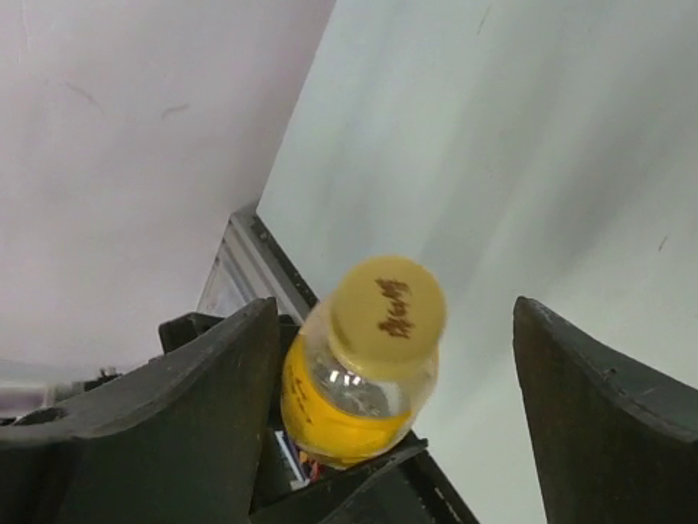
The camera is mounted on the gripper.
The spot at x=301, y=373 has a depth from the camera of 23.2 cm.
Behind the spot at x=306, y=377, at a greater camera distance, sits the spot at x=188, y=236, by 56.2 cm.
The distance from the camera to the spot at x=522, y=74 is 41.3 cm.
From the spot at x=671, y=457 to the spot at x=188, y=236 it is 77.6 cm.
Given the spot at x=671, y=457 and the spot at x=509, y=3, the farther one from the lens is the spot at x=509, y=3.
From the lens, the spot at x=623, y=15 is about 35.0 cm away.
